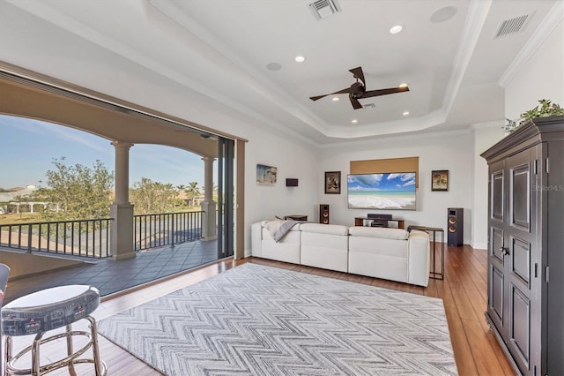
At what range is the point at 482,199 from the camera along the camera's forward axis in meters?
5.47

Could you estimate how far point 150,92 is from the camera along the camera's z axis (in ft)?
10.3

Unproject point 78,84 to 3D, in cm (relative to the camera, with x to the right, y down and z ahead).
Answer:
(-206, -105, 246)

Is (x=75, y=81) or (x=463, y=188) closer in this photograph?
(x=75, y=81)

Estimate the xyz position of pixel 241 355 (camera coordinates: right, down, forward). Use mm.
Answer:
(-313, 1304, 1890)

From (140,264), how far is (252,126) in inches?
131

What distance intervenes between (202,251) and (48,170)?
2995 mm

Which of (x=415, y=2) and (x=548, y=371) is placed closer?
(x=548, y=371)

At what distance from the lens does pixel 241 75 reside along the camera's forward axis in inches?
140

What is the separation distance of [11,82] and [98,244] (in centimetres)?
319

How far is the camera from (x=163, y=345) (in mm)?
1988

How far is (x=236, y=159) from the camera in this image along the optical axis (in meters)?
4.68

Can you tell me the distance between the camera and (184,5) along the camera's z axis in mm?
2404

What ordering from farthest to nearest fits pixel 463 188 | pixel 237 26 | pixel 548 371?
1. pixel 463 188
2. pixel 237 26
3. pixel 548 371

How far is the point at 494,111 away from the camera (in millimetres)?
4652

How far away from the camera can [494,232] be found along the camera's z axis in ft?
7.02

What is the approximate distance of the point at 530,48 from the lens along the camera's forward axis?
2.61 meters

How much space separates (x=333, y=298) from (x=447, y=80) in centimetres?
388

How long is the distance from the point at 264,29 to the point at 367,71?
1.74 m

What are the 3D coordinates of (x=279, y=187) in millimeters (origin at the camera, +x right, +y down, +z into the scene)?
(-55, -11, 5992)

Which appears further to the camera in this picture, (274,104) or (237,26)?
(274,104)

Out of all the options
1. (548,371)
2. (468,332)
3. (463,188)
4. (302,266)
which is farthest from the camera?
(463,188)

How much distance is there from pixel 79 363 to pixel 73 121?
347cm
